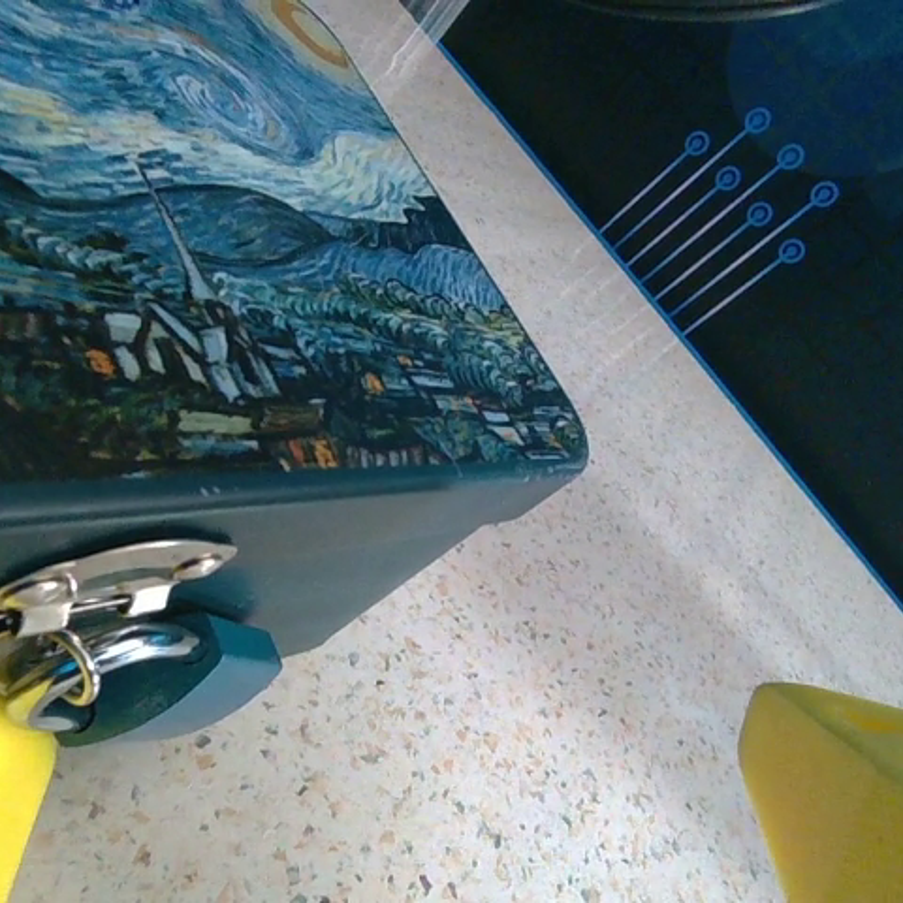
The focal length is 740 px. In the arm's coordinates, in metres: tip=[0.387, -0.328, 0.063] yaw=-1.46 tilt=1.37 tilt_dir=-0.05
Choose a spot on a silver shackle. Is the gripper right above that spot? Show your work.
Silver shackle: pixel (125, 655)
Where the gripper would land: (202, 837)
Gap right in the picture ≈ -0.033 m
Gap up in the picture ≈ -0.001 m
Picture right, in the arm's axes = (cos(yaw), sin(yaw)) = (cos(-1.46), sin(-1.46)) = (0.111, -0.994)
Picture up, in the arm's axes = (-sin(yaw), cos(yaw)) = (0.994, 0.111)
Move = gap right · picture right + gap up · picture up = -0.033 · (0.111, -0.994) + (-0.001) · (0.994, 0.111) = (-0.005, 0.033) m
New position = tip + move = (0.387, -0.328) + (-0.005, 0.033) = (0.382, -0.295) m
Distance to move = √((-0.005)² + 0.033²) = 0.033 m
Lined up (within 0.02 m)? 0.033 ≥ 0.02, so no
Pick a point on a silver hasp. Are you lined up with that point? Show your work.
Silver hasp: pixel (111, 574)
Where the gripper would land: (202, 837)
Gap right in the picture ≈ -0.042 m
Gap up in the picture ≈ -0.005 m (measured parallel to the ground, though from here the point appears above the landing spot)
Picture right, in the arm's axes = (cos(yaw), sin(yaw)) = (cos(-1.46), sin(-1.46)) = (0.111, -0.994)
Picture up, in the arm's axes = (-sin(yaw), cos(yaw)) = (0.994, 0.111)
Move = gap right · picture right + gap up · picture up = -0.042 · (0.111, -0.994) + (-0.005) · (0.994, 0.111) = (-0.010, 0.041) m
New position = tip + move = (0.387, -0.328) + (-0.010, 0.041) = (0.377, -0.287) m
Distance to move = √((-0.010)² + 0.041²) = 0.042 m
Lined up (within 0.02 m)? 0.042 ≥ 0.02, so no
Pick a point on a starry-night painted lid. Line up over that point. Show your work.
Starry-night painted lid: pixel (64, 283)
Where the gripper would land: (202, 837)
Gap right in the picture ≈ -0.058 m
Gap up in the picture ≈ 0.012 m
Picture right, in the arm's axes = (cos(yaw), sin(yaw)) = (cos(-1.46), sin(-1.46)) = (0.111, -0.994)
Picture up, in the arm's axes = (-sin(yaw), cos(yaw)) = (0.994, 0.111)
Move = gap right · picture right + gap up · picture up = -0.058 · (0.111, -0.994) + 0.012 · (0.994, 0.111) = (0.005, 0.059) m
New position = tip + move = (0.387, -0.328) + (0.005, 0.059) = (0.392, -0.269) m
Distance to move = √(0.005² + 0.059²) = 0.059 m
Lined up already (within 0.02 m)? 0.059 ≥ 0.02, so no
